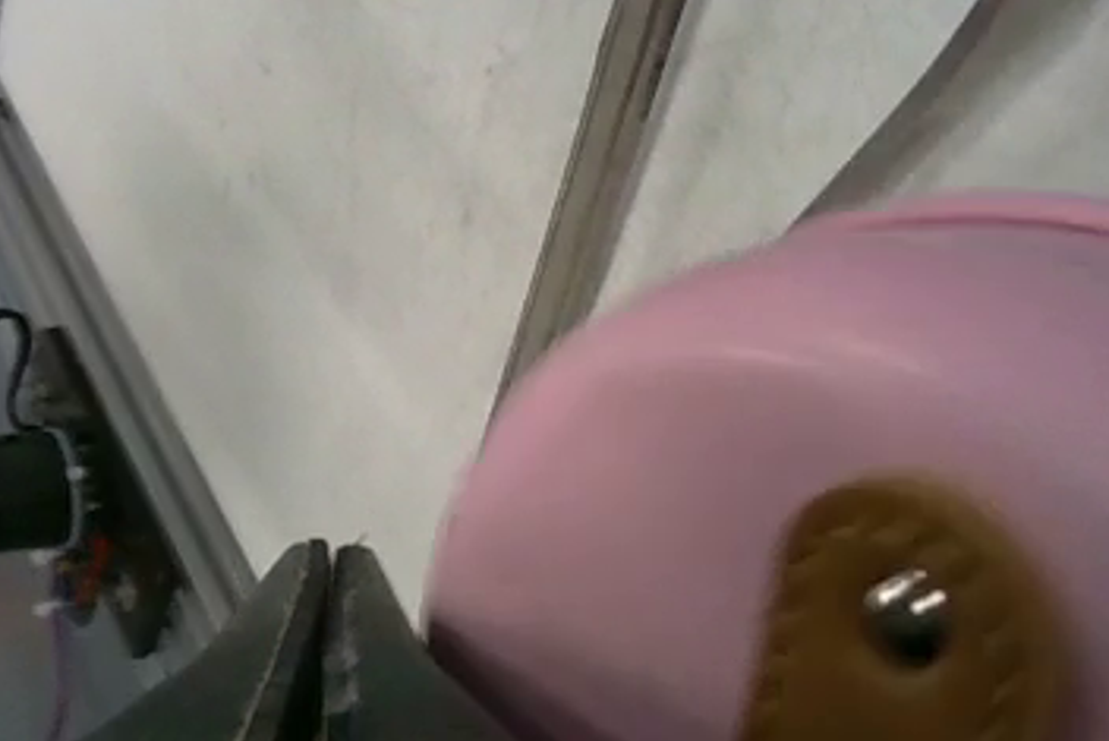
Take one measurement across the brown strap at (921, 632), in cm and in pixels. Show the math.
Real size ≈ 2.2 cm
Endpoints: (767, 632), (1060, 632)
Size in pixels = 1060 - 767 = 293 px
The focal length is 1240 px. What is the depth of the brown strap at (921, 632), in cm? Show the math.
Distance from the camera = focal length × real size / size in pixels = 1240 × 2.2 / 293 = 9.3 cm
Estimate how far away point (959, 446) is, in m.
0.091
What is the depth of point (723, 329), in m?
0.106
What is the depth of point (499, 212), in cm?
37.4
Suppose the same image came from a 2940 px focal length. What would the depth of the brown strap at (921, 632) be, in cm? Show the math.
Distance from the camera = focal length × real size / size in pixels = 2940 × 2.2 / 293 = 22.1 cm
